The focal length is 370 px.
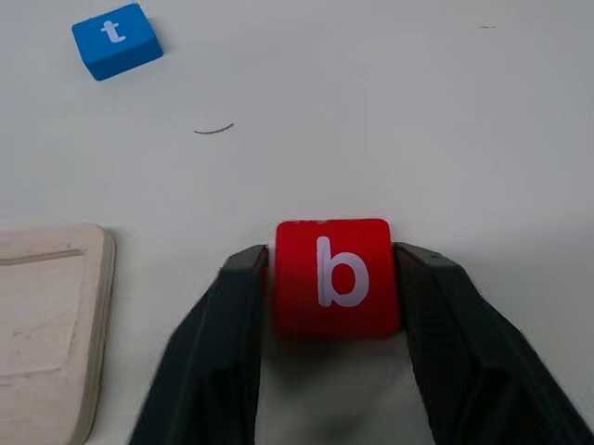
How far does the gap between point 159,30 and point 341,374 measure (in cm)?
17.1

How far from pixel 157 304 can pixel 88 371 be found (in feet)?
0.079

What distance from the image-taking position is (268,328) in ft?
0.336

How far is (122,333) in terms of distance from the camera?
4.08 inches

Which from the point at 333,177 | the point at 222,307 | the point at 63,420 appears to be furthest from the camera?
the point at 333,177

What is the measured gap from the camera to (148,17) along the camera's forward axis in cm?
17.9

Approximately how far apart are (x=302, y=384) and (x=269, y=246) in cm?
4.1

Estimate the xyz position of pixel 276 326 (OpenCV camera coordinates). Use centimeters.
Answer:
(-0.4, 2.7, 9.5)

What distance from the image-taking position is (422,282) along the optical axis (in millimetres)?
75

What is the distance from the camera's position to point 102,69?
6.14 inches

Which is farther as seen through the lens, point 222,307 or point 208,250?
point 208,250

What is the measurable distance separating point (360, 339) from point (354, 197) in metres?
0.047

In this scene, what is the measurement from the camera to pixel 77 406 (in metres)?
0.093

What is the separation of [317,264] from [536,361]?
0.052 metres

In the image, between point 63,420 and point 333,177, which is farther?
point 333,177

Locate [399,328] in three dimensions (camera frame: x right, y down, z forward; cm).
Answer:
(2.8, 2.8, 9.3)

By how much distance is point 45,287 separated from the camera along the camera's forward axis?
0.111 m

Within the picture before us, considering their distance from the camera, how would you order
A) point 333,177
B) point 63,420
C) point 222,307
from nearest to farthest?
1. point 222,307
2. point 63,420
3. point 333,177

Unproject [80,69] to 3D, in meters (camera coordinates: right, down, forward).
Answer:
(-0.095, -0.068, 0.163)

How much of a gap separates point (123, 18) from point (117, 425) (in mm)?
164

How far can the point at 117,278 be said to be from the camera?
0.366 feet

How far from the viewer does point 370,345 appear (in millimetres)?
99

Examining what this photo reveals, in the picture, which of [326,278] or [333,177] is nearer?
[326,278]
